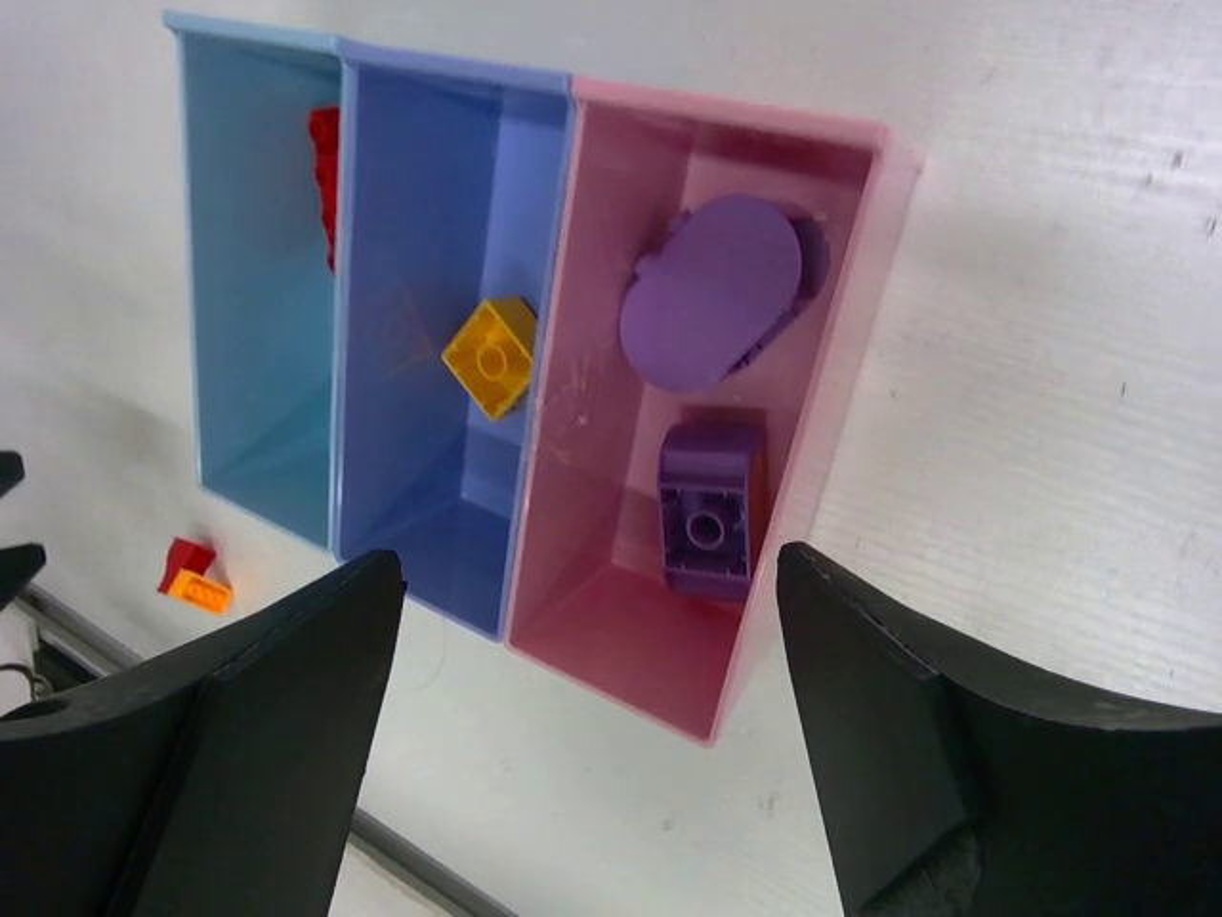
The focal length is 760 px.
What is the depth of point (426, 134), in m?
0.238
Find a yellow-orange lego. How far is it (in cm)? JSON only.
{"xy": [489, 354], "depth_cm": 27.0}
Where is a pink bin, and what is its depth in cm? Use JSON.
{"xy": [596, 616], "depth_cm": 26.3}
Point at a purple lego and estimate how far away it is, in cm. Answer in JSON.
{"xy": [711, 467], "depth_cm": 24.2}
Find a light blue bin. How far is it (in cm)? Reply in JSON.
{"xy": [455, 144], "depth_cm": 25.1}
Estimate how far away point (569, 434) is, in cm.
22.9
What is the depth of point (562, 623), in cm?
25.6
